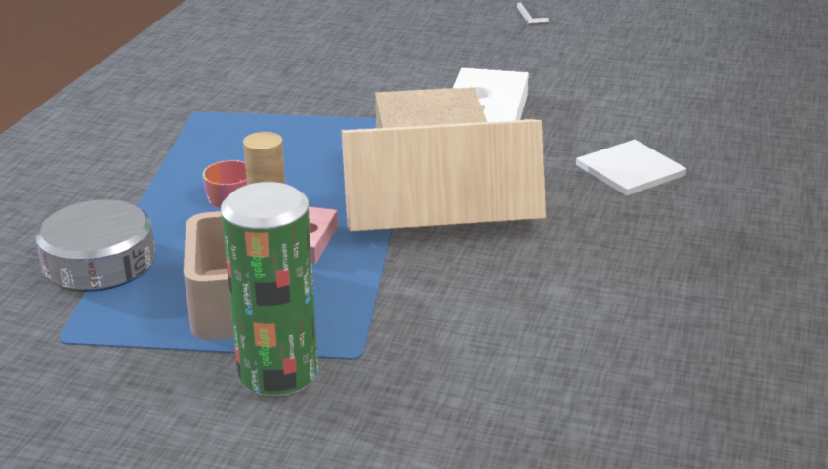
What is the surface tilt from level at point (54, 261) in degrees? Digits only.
90
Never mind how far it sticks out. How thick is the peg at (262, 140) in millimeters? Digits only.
29
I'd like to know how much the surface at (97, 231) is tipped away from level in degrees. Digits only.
0
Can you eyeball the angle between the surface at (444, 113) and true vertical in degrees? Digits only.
90
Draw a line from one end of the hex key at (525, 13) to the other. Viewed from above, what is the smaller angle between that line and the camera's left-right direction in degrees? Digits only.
80
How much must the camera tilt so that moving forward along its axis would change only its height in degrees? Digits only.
59
